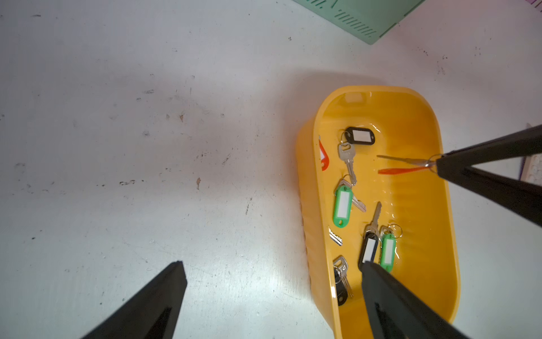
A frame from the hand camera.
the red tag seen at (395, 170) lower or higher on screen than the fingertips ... higher
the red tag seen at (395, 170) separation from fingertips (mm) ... 236
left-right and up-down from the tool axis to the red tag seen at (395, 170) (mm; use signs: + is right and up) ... 167, -31
